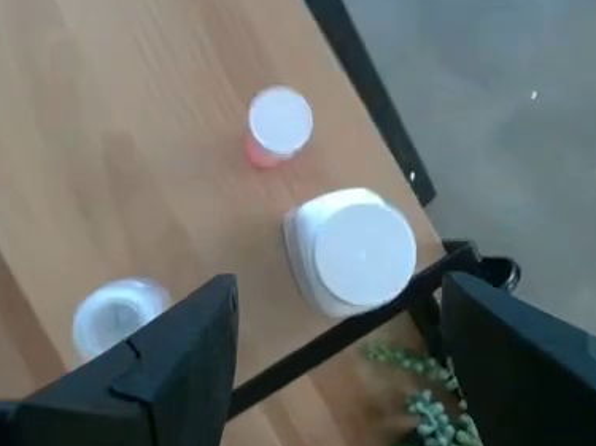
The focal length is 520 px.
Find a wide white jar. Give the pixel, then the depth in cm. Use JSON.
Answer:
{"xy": [348, 251], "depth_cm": 18.4}

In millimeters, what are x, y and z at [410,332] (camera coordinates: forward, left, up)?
(434, -95, -92)

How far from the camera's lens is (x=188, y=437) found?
2.81 inches

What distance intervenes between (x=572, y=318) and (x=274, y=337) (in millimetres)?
1319

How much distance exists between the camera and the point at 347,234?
184 mm

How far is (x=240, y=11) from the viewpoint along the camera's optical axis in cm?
27.0

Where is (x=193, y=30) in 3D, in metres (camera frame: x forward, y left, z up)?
(0.266, 0.055, 0.101)

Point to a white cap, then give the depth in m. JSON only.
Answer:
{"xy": [277, 126], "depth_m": 0.208}

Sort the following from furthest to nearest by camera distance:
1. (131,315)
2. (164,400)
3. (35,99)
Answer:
(35,99) → (131,315) → (164,400)

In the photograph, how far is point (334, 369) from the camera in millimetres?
425

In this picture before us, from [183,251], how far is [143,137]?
6.1 centimetres

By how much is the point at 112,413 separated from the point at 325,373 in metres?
0.390

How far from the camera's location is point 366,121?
279mm

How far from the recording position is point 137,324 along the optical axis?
0.197 m

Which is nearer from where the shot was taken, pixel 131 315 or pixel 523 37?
pixel 131 315

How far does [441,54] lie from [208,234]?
122.7 cm

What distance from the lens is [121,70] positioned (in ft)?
0.849

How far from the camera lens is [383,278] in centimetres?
18.6

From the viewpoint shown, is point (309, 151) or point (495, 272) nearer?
point (309, 151)
